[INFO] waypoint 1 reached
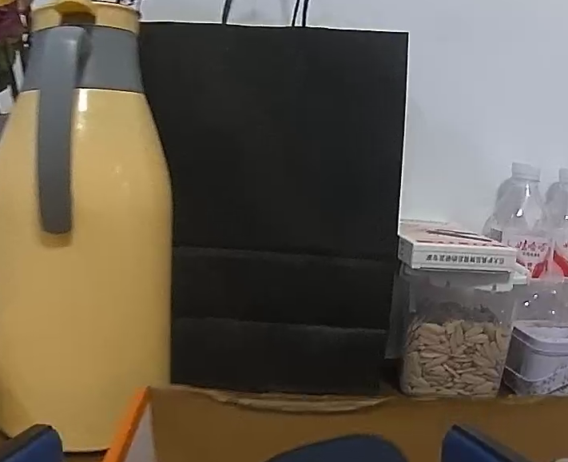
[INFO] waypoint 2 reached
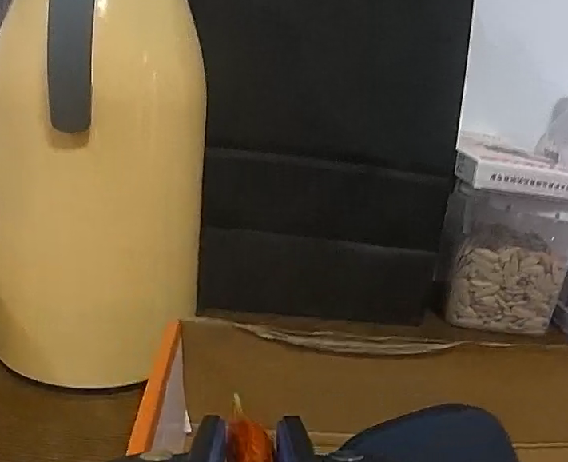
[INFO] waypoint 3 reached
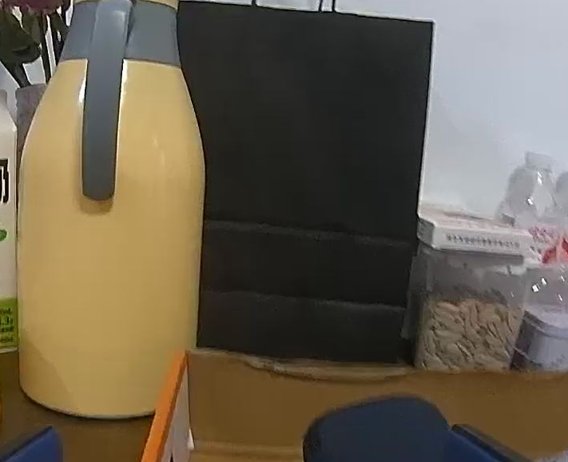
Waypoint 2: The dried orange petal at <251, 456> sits 134 millimeters from the camera.
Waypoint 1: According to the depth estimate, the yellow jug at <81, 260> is 361 millimeters from the camera.
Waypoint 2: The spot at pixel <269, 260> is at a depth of 467 millimeters.
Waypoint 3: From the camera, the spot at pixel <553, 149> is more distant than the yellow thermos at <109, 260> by 269 millimeters.
